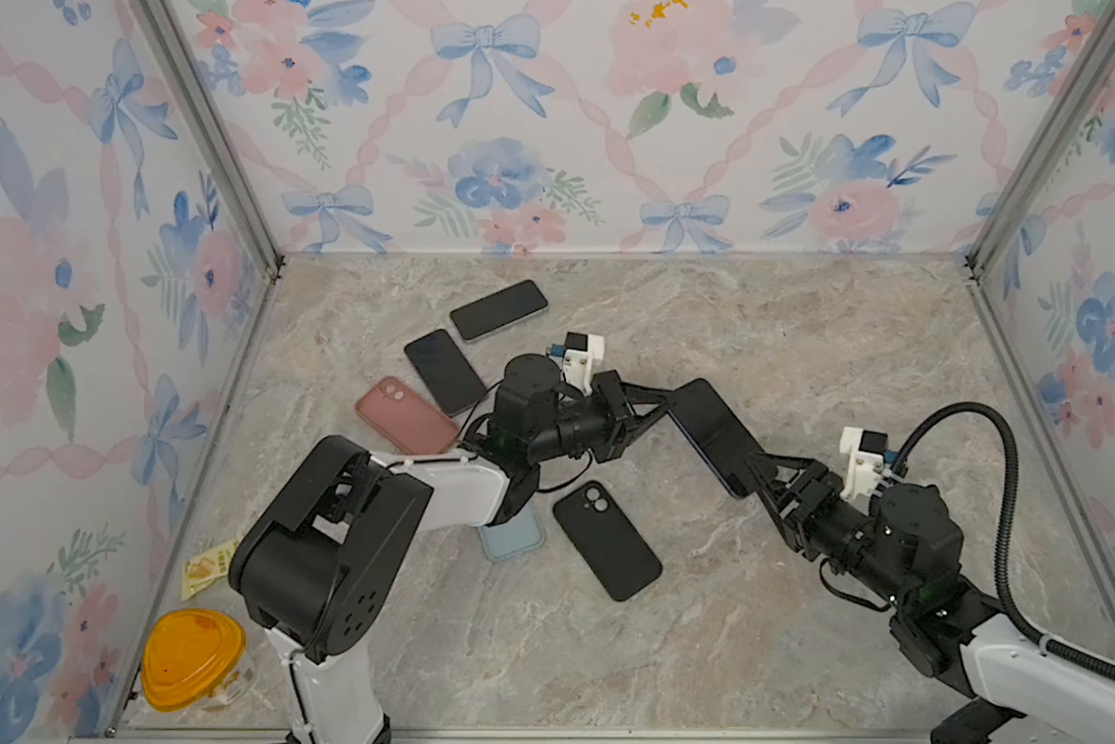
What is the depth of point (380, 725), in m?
0.659
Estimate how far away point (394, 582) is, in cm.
50.6
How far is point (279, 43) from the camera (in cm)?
97.8
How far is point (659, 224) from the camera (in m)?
1.222
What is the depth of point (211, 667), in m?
0.729
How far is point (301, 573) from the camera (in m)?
0.493
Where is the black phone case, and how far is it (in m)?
(601, 532), 0.936 m
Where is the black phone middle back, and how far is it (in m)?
(452, 381), 1.086 m
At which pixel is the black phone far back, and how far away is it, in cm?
(484, 316), 115.0 cm
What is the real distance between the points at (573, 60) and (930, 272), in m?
0.678
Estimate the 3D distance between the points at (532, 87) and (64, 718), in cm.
91.8
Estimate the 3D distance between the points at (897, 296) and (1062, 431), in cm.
30.0
